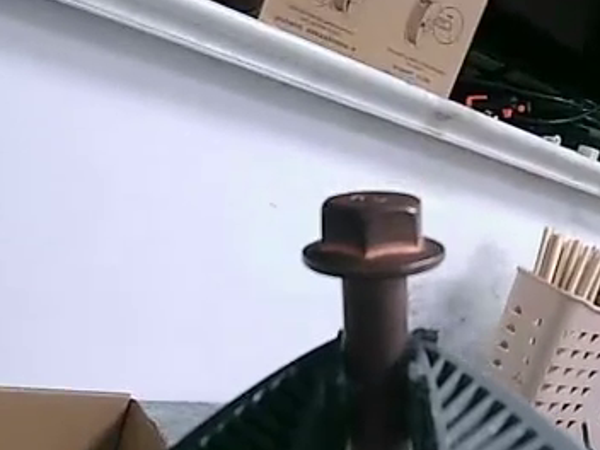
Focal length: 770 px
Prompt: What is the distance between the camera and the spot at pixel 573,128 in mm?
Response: 777 millimeters

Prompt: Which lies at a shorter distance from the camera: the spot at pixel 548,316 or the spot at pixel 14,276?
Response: the spot at pixel 14,276

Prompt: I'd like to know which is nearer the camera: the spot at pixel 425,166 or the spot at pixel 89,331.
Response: the spot at pixel 89,331

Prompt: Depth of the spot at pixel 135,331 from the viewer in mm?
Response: 534 millimeters

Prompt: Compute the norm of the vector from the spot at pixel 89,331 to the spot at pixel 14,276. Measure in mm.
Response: 61 millimeters

